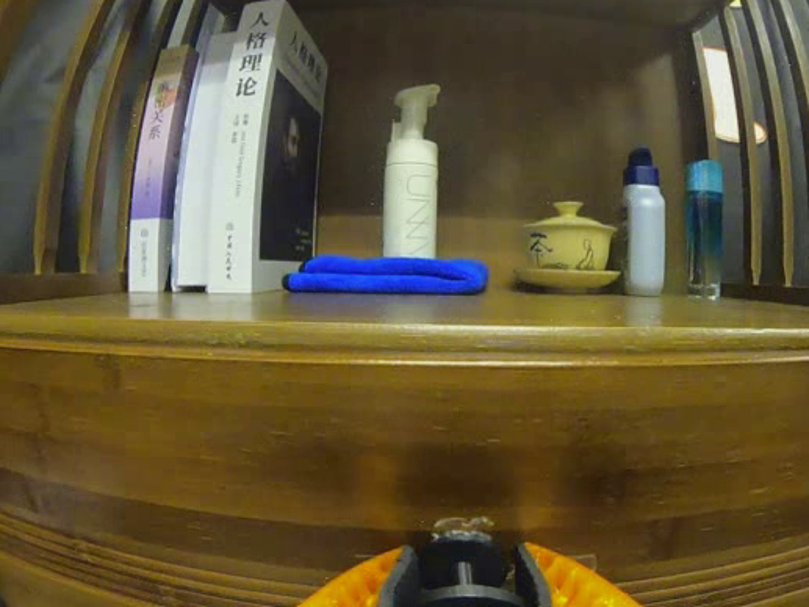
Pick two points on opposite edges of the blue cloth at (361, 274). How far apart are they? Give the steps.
True span ≈ 14.0 cm
Endpoints: (293, 273), (487, 277)
Span in the image = √((487 - 293)² + (277 - 273)²) = 194 px
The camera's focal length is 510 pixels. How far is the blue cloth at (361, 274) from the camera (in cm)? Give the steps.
Depth = focal length × true span / span in the image = 510 × 14.0 / 194 = 36.8 cm
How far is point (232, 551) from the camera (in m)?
0.154
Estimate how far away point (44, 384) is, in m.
0.148
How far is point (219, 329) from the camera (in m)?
0.161
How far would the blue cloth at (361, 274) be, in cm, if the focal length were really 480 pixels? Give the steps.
Depth = focal length × true span / span in the image = 480 × 14.0 / 194 = 34.6 cm
